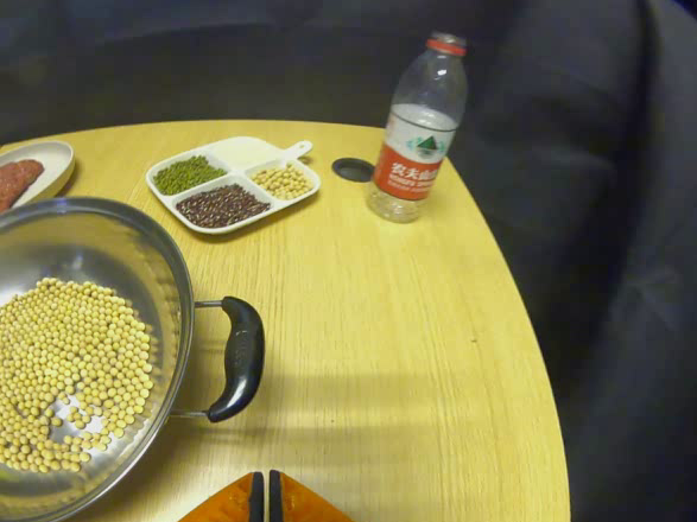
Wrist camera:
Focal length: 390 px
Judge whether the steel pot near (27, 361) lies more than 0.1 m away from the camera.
yes

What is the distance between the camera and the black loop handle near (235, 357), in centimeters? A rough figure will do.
18 cm

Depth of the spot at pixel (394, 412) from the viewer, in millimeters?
232 mm

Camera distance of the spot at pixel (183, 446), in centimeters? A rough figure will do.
19 cm

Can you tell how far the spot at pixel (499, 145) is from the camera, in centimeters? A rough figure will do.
60 cm

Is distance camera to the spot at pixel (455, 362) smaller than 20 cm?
no

